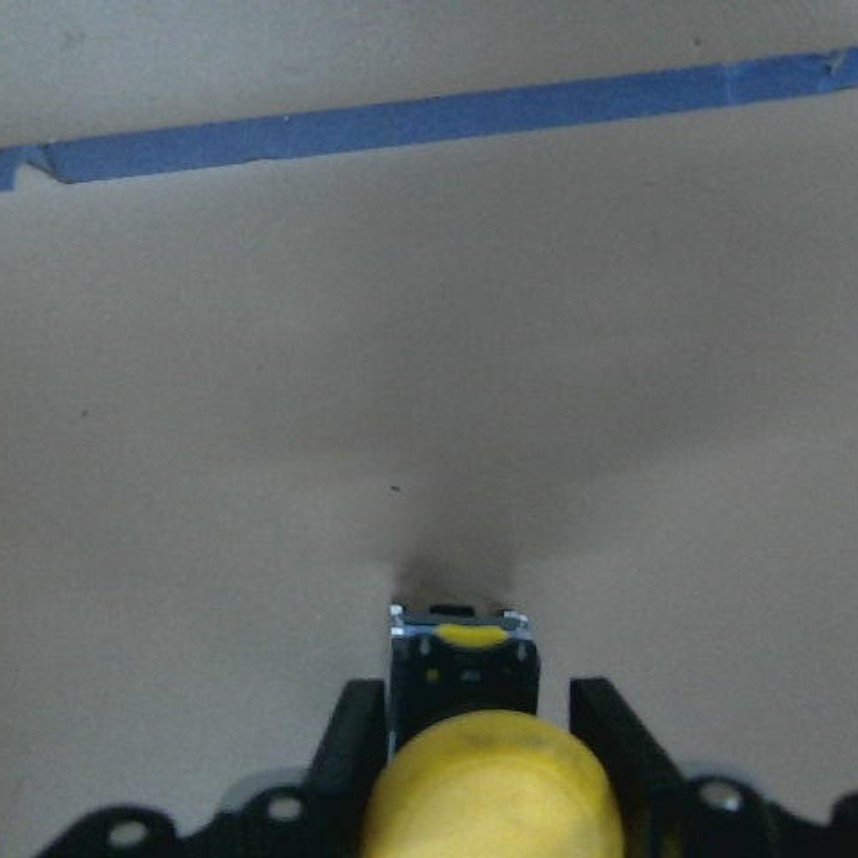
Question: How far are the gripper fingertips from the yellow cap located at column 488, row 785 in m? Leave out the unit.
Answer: 0.041

